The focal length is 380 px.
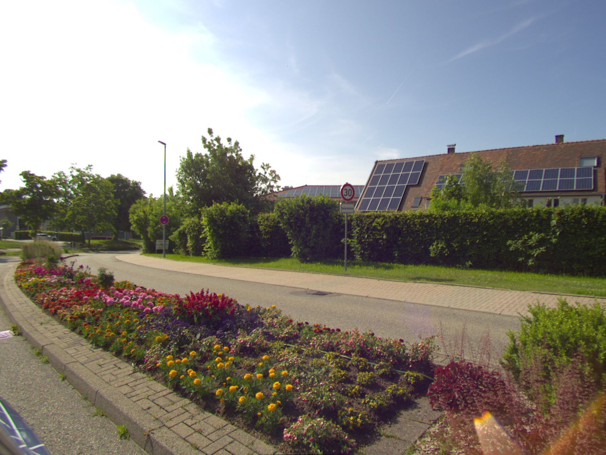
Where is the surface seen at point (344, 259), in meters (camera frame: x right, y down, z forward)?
(2.00, 1.47, 18.11)

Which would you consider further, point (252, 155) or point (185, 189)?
point (252, 155)

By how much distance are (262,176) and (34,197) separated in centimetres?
3412

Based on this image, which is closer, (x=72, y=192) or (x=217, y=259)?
(x=217, y=259)

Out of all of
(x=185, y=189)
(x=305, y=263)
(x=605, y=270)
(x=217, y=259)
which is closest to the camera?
(x=605, y=270)

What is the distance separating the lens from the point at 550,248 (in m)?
12.1

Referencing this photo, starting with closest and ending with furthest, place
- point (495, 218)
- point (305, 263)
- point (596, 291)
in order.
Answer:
point (596, 291)
point (495, 218)
point (305, 263)

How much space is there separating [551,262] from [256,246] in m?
14.1

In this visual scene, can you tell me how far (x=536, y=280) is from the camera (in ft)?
35.1

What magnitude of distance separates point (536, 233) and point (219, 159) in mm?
19508

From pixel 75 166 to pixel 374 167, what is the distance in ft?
213

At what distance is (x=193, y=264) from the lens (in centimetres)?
1961

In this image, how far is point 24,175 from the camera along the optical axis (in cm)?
4540

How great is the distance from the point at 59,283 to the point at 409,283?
9.00 metres

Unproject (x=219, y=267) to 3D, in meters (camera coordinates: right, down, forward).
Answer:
(-4.00, 1.83, 18.05)

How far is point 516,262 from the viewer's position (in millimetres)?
13044

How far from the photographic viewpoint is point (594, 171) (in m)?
27.4

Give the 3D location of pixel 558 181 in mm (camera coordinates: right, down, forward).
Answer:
(18714, -3289, 27577)

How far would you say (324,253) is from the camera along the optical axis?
16774 millimetres

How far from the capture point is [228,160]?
26.5 meters

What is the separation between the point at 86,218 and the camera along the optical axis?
62.3 meters

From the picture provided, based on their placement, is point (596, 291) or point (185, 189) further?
point (185, 189)

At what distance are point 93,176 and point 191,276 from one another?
234ft
